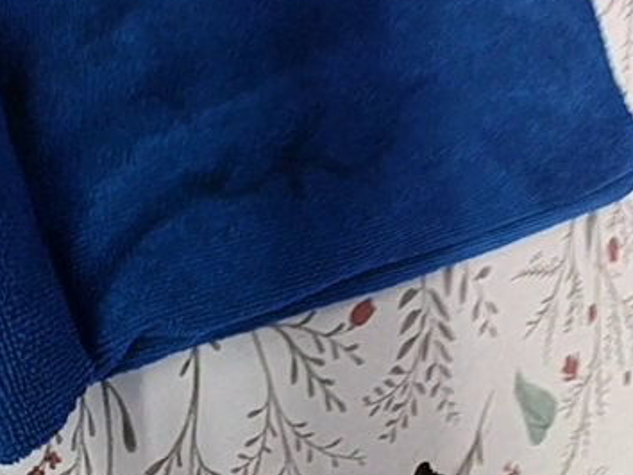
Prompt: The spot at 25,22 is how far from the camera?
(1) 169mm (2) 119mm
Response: (2)

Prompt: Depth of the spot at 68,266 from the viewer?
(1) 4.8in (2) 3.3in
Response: (1)

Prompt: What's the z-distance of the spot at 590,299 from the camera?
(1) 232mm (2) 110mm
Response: (1)

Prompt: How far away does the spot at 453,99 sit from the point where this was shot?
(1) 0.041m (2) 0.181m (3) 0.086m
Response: (2)

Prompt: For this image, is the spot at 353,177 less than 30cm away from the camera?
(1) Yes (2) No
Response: (1)

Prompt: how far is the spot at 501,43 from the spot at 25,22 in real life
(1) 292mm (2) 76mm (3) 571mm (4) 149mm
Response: (4)

